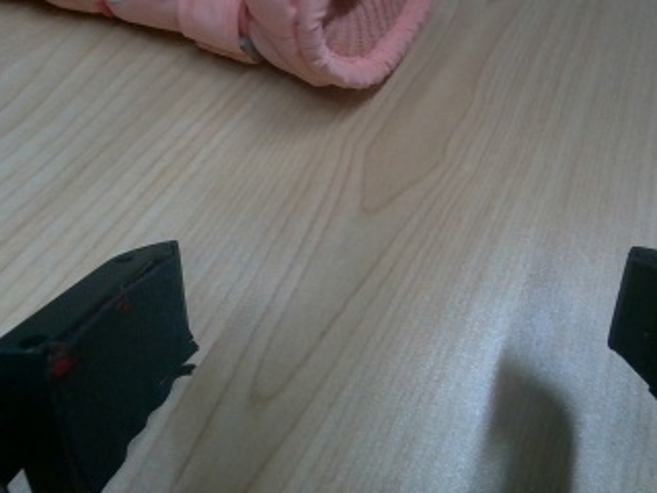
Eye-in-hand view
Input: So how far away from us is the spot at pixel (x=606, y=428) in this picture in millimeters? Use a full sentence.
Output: Seen from the camera, the spot at pixel (x=606, y=428) lies at a depth of 95 mm.
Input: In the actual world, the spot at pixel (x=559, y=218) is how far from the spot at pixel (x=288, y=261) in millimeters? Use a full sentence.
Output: The distance separating the spot at pixel (x=559, y=218) and the spot at pixel (x=288, y=261) is roughly 79 mm.
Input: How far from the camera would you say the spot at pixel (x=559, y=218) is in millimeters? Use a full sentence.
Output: Measured from the camera, the spot at pixel (x=559, y=218) is 126 mm away.
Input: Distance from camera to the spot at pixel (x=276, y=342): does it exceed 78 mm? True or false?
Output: true
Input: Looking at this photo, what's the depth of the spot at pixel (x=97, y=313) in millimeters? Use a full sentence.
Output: From the viewpoint of this photo, the spot at pixel (x=97, y=313) is 63 mm away.
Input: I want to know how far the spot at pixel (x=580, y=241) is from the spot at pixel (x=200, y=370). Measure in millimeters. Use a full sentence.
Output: The segment joining the spot at pixel (x=580, y=241) and the spot at pixel (x=200, y=370) has a length of 106 mm.
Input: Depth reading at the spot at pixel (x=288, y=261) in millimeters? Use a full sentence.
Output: The range from the camera to the spot at pixel (x=288, y=261) is 116 mm.
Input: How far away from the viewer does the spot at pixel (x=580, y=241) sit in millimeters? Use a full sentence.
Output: The z-distance from the camera to the spot at pixel (x=580, y=241) is 122 mm.
